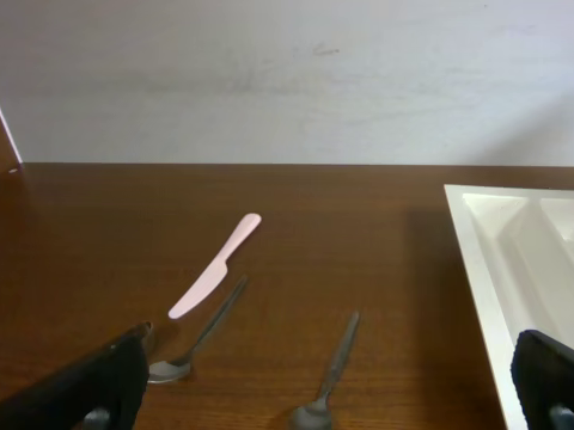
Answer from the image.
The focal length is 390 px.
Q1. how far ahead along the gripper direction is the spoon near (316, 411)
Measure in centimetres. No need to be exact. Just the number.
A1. 10

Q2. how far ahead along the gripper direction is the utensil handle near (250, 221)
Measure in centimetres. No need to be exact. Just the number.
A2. 34

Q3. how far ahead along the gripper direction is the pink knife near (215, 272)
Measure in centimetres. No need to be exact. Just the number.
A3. 25

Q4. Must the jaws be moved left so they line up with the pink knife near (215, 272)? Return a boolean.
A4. true

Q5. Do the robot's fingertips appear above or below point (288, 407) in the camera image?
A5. above

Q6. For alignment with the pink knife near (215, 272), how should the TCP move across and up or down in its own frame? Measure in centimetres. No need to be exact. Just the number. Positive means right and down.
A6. [-11, 15]

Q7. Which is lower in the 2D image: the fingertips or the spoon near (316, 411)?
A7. the spoon near (316, 411)

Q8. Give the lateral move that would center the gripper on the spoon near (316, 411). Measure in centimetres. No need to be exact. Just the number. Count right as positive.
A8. -1

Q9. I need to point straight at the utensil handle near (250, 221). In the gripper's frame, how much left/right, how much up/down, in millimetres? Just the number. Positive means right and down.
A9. [-97, 135]

